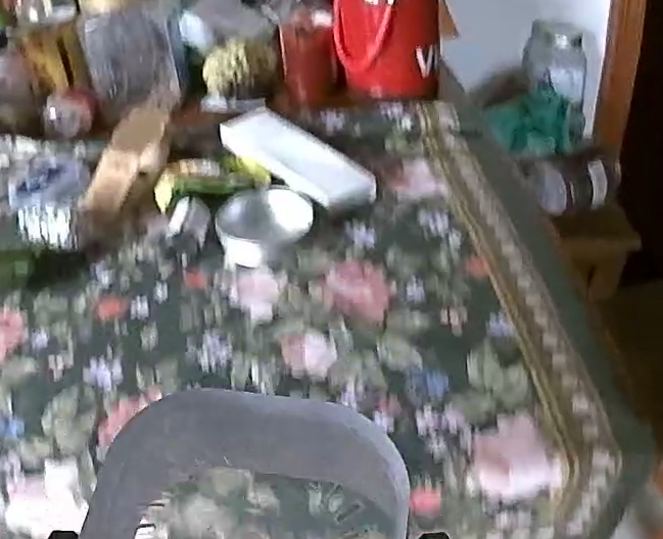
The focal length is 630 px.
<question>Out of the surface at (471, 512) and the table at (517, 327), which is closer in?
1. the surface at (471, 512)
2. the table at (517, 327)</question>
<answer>1.</answer>
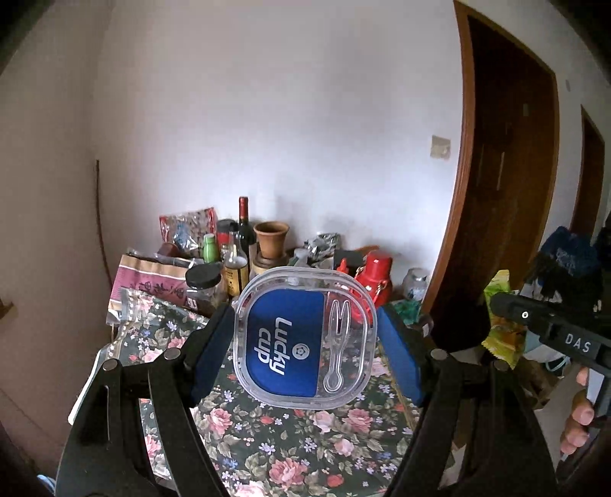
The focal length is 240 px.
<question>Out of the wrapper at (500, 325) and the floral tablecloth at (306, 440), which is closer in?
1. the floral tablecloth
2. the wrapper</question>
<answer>2.</answer>
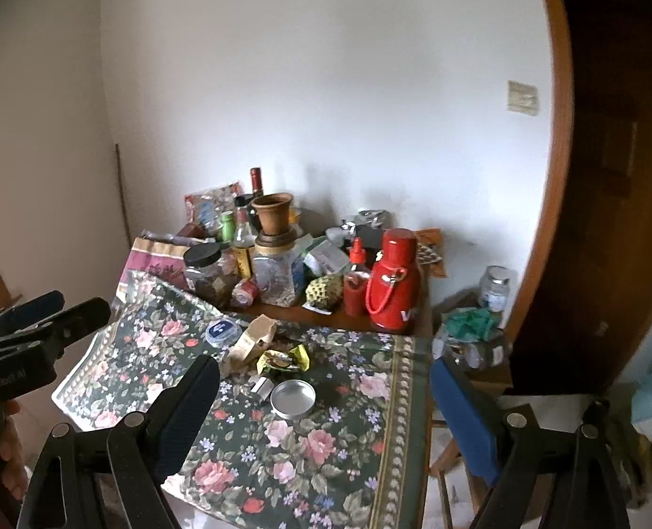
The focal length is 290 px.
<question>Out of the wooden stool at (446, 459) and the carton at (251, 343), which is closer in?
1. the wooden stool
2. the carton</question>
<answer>2.</answer>
